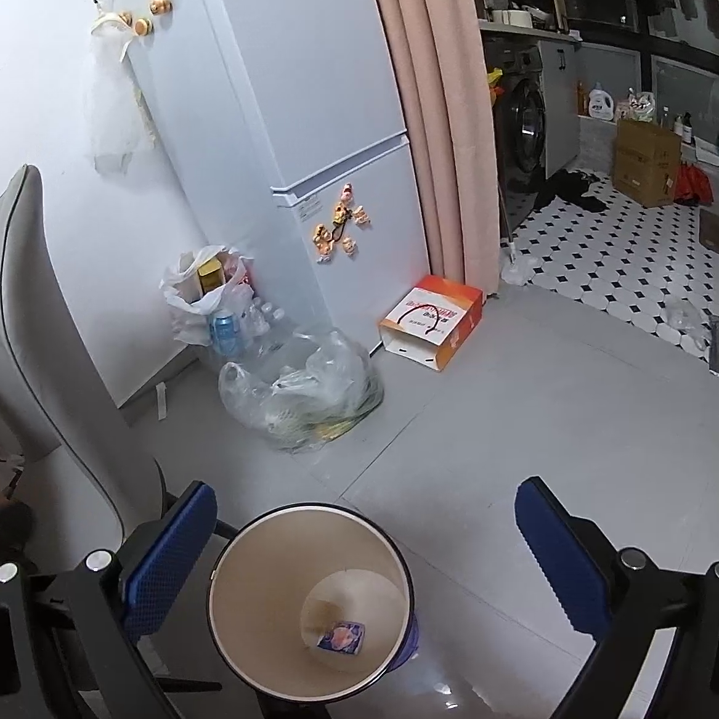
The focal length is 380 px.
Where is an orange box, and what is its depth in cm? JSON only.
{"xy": [434, 319], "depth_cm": 103.7}
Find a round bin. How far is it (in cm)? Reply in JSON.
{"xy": [304, 569], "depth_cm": 51.9}
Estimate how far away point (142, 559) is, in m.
0.066
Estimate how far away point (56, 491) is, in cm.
48.3
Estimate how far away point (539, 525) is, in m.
0.089
